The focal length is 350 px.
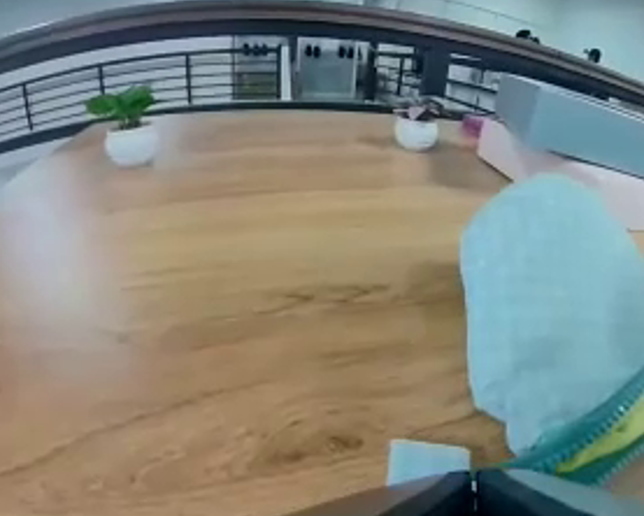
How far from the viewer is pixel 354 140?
52.7cm

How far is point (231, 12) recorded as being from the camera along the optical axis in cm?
72.3

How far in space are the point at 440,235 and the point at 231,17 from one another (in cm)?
73.6

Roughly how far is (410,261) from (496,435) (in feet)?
0.449

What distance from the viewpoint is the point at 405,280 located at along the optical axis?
21.7 centimetres

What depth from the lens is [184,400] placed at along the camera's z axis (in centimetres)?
15.0

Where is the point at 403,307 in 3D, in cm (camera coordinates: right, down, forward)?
(4.4, 2.8, 19.3)

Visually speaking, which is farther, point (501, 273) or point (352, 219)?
point (352, 219)

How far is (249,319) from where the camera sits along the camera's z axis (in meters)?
0.193

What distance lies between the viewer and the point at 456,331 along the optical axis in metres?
0.173

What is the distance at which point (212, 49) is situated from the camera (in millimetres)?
5700

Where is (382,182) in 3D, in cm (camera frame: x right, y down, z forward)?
(6.0, -8.0, 37.0)

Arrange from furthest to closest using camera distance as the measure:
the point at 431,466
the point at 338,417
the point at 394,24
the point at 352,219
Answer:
the point at 394,24 > the point at 352,219 > the point at 338,417 > the point at 431,466

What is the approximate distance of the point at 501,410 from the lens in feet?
0.403

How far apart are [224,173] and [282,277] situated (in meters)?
0.219

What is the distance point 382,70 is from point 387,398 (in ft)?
20.919

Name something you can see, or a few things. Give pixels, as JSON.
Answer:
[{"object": "pouch", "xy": [568, 303]}]

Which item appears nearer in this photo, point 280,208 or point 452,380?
point 452,380
